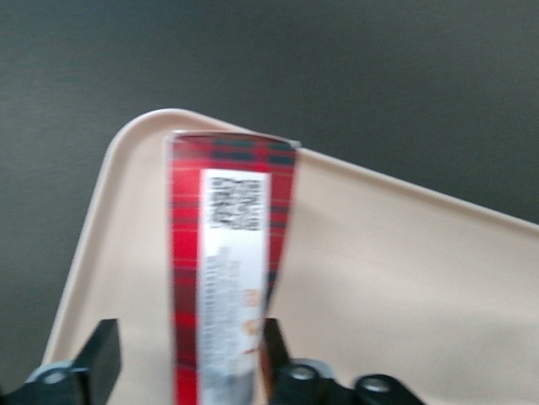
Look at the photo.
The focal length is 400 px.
Q1. Is the long narrow cardboard cookie box at <228, 291> rightward of where the gripper currently is?
A1. Yep.

